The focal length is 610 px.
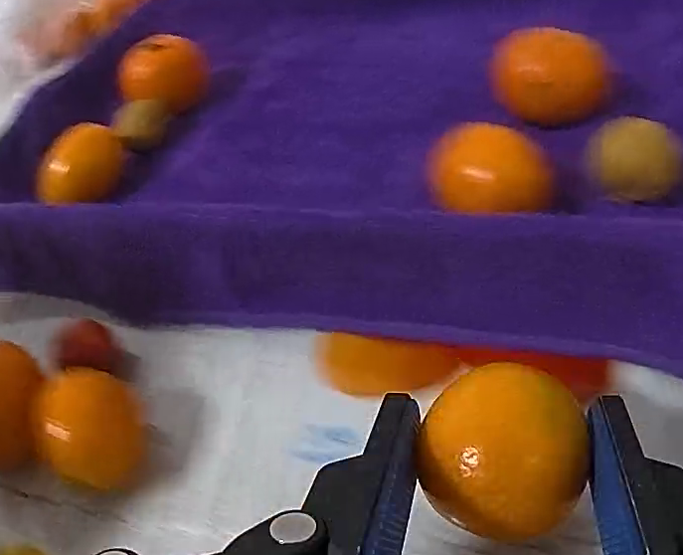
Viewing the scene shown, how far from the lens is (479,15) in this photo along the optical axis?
0.283 meters

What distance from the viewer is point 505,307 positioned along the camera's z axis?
0.148 m

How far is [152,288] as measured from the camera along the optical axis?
0.627 feet

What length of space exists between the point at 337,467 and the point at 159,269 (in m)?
0.107

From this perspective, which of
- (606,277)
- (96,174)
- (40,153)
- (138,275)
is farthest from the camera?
(40,153)

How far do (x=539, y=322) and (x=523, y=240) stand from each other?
0.078 feet

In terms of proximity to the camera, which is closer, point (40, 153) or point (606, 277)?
point (606, 277)

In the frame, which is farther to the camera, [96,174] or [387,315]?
[96,174]

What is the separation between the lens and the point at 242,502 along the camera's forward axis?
0.487ft

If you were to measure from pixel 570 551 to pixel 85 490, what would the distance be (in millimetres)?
133

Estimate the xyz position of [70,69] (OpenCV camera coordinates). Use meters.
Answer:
(-0.156, -0.109, 0.303)

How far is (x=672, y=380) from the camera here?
13.7 cm

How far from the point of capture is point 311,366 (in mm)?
173

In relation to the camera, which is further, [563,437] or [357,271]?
[357,271]

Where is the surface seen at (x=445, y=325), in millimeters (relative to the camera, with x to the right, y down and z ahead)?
(27, 13, 159)

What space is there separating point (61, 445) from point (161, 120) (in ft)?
0.539

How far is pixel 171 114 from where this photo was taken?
0.912 feet

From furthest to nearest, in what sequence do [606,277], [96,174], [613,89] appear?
[96,174], [613,89], [606,277]

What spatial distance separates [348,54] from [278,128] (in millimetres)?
66

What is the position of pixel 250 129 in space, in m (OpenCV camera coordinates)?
(-0.042, -0.063, 0.261)

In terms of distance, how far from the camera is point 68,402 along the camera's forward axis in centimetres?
15.2

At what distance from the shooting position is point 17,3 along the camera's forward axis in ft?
1.262

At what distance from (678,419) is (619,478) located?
5.6 cm
